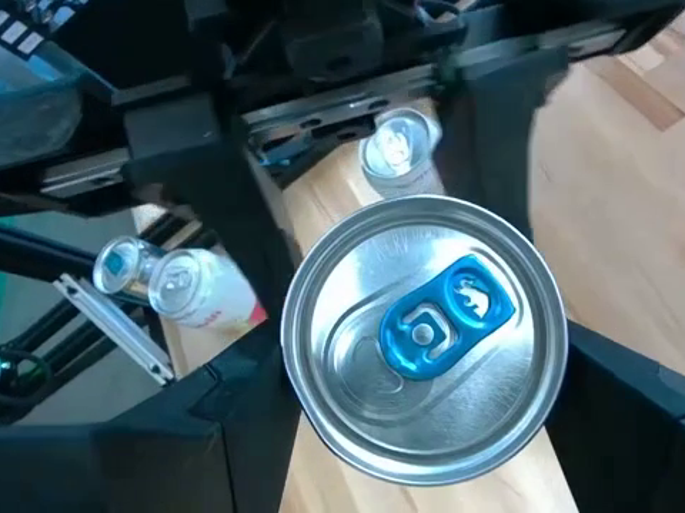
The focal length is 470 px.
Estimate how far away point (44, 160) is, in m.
0.105
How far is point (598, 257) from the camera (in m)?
0.364
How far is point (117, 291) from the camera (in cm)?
38.9
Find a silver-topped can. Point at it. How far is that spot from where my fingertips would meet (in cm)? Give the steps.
Where the fingertips would meet: at (428, 333), depth ~ 10.9 cm
Silver-topped can: at (130, 257), depth ~ 39.6 cm
Ahead = object depth - fingertip depth = 39.6 - 10.9 = 28.7 cm
Right of the fingertips ~ -22.6 cm
Down from the fingertips ~ -1.6 cm
Distance = sqrt(ahead**2 + right**2 + down**2) = sqrt(28.7**2 + (-22.6)**2 + (-1.6)**2) = 36.6 cm
